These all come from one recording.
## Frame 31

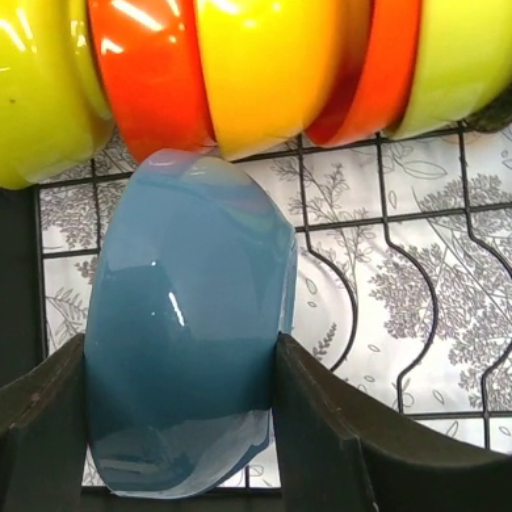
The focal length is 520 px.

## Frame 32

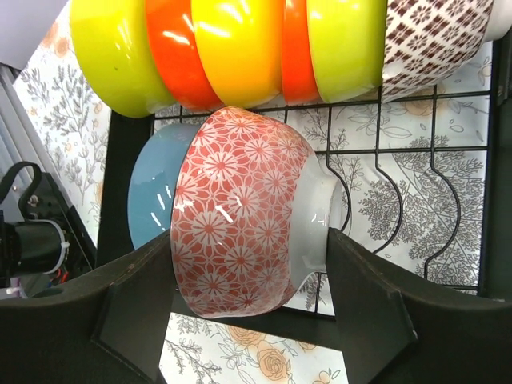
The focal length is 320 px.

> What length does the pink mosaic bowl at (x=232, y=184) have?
3.7 in
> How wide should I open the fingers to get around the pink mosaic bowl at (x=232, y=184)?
2.6 in
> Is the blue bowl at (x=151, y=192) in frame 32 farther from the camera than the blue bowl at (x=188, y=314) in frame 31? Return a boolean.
true
